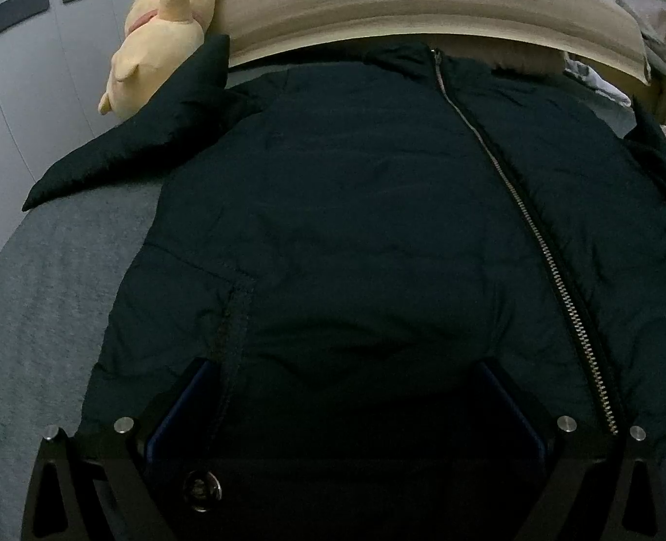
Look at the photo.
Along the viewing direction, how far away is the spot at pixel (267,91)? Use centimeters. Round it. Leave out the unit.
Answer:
23
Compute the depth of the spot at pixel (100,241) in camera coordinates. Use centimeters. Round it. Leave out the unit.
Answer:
15
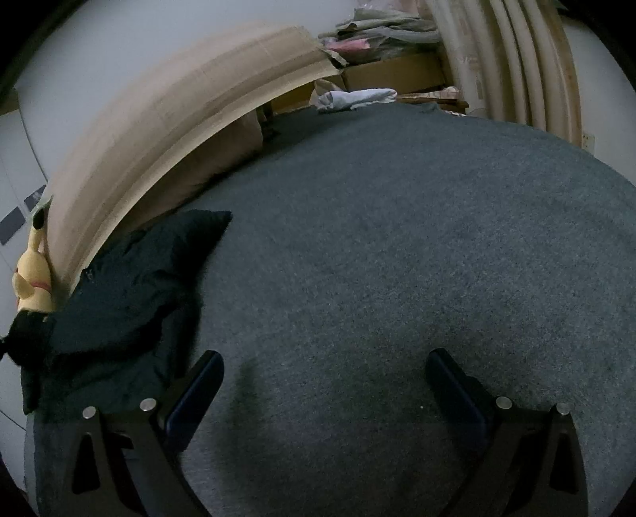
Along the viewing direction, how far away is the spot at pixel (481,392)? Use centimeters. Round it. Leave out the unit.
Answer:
7
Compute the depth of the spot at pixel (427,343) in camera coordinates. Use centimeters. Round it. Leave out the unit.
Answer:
11
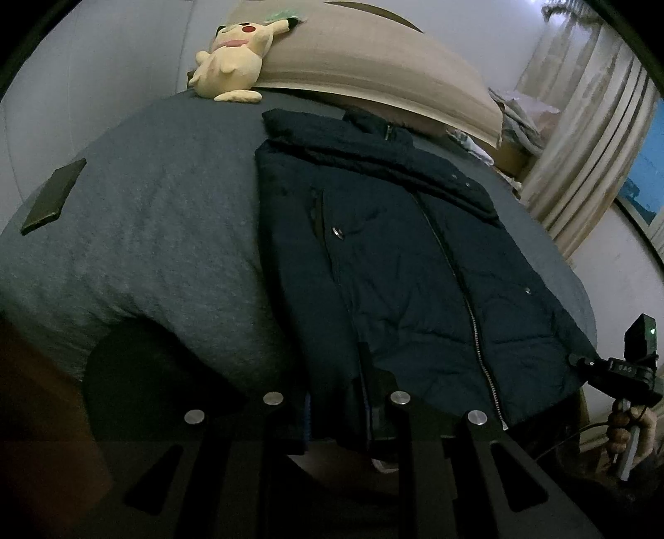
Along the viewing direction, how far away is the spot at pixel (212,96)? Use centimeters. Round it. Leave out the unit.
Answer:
46
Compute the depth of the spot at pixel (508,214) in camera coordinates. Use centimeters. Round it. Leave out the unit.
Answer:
59
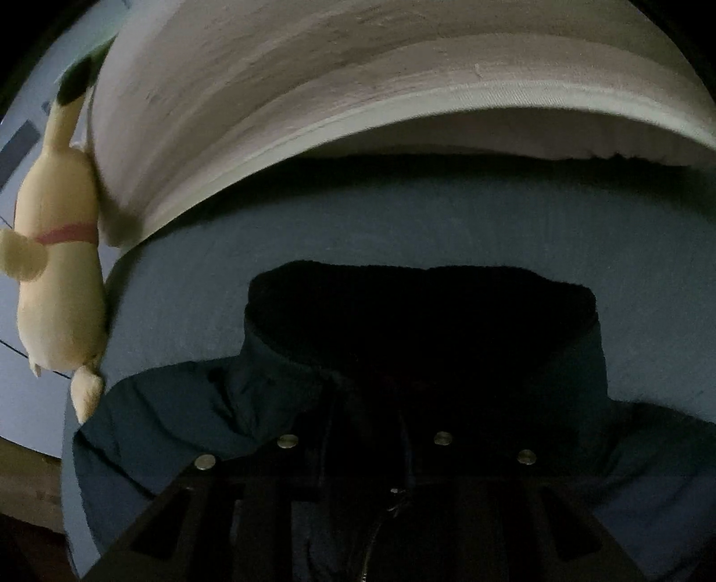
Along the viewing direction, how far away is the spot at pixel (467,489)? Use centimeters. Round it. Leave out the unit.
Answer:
7
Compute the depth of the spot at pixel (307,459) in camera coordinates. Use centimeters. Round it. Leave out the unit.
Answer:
8
